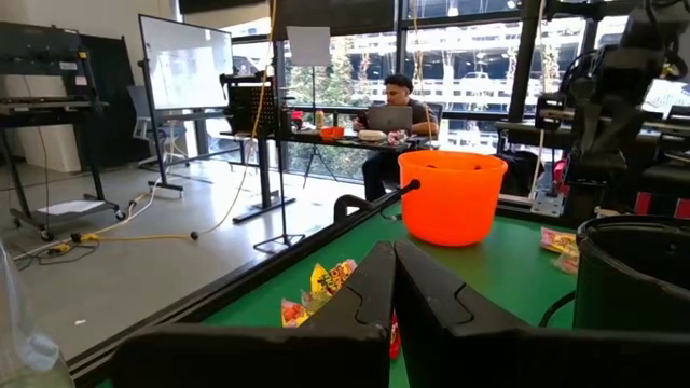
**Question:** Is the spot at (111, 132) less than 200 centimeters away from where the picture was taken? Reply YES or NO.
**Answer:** NO

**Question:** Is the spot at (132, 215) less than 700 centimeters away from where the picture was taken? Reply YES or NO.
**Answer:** YES

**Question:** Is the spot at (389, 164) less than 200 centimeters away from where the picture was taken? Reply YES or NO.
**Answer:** NO

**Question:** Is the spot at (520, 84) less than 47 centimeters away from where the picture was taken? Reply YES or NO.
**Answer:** NO

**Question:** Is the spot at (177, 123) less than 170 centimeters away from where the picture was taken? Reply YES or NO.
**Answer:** NO

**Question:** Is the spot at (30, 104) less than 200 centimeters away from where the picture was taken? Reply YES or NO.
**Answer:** NO

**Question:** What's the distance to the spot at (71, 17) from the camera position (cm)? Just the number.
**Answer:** 360

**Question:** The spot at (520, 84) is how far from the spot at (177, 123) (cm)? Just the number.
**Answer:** 394

